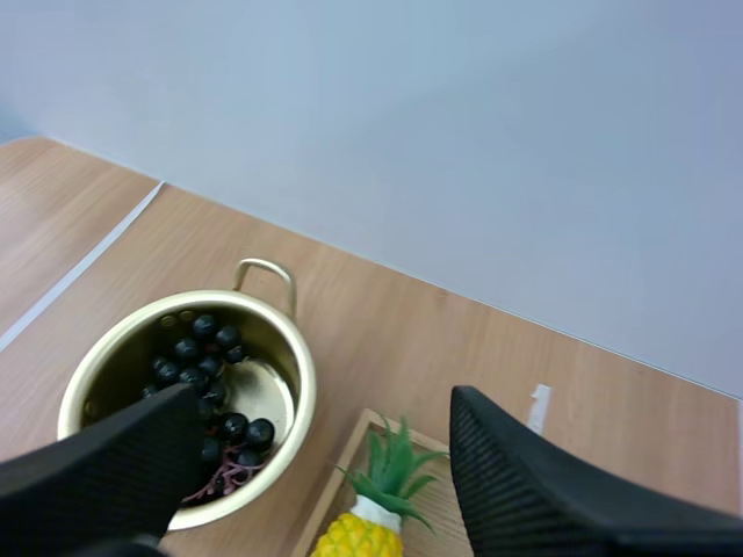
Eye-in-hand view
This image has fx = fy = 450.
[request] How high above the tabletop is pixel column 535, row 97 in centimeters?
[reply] Roughly 20.6 centimetres
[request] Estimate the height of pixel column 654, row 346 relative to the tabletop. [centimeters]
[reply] Roughly 3.4 centimetres
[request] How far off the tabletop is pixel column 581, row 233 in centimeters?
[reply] Roughly 11.9 centimetres
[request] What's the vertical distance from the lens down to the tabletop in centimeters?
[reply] Roughly 35.8 centimetres
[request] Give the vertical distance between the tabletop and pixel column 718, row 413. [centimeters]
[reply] Roughly 0.0 centimetres
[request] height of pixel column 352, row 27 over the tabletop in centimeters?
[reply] Roughly 21.3 centimetres
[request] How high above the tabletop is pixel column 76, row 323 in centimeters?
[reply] Roughly 0.0 centimetres
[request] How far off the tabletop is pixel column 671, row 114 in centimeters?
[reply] Roughly 22.0 centimetres
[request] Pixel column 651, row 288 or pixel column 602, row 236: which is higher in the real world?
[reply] Pixel column 602, row 236
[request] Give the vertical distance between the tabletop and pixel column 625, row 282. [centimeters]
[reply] Roughly 8.9 centimetres
